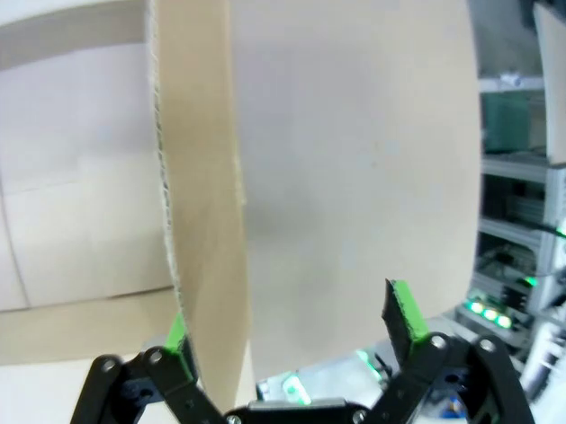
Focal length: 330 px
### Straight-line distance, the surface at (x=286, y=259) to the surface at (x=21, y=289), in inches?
12.0

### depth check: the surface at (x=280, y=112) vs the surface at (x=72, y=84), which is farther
surface at (x=280, y=112)

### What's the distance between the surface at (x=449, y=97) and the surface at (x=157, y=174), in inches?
15.8

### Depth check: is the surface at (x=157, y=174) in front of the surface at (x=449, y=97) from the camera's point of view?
yes

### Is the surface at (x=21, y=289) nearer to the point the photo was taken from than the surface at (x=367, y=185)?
yes

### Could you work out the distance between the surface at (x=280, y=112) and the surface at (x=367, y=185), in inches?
5.5

